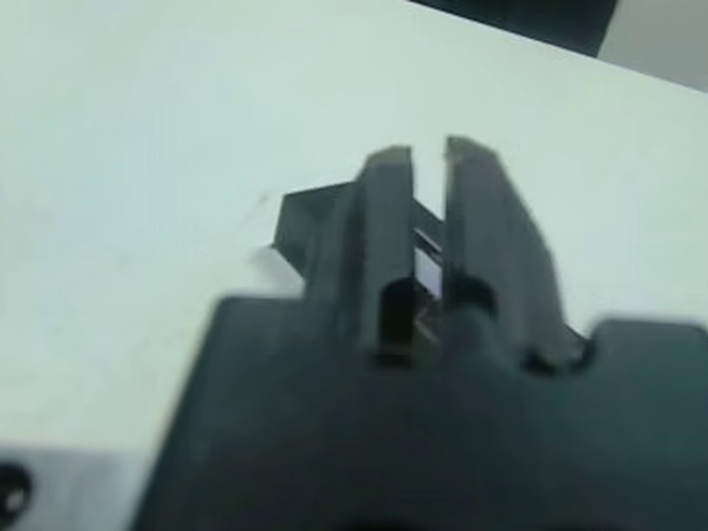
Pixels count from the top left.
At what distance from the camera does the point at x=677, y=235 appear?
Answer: The depth is 330 mm.
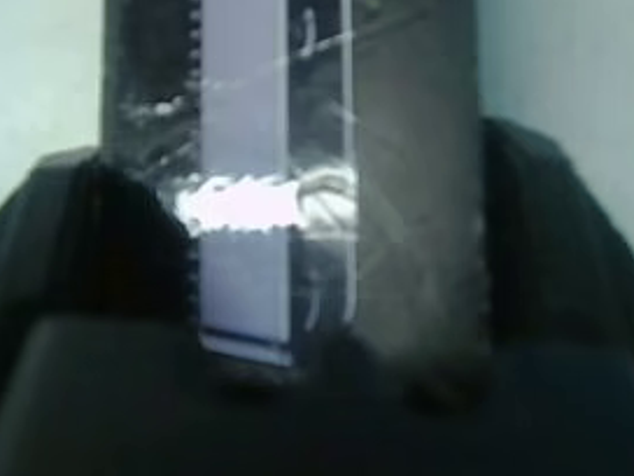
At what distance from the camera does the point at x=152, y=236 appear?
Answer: The depth is 101 mm.
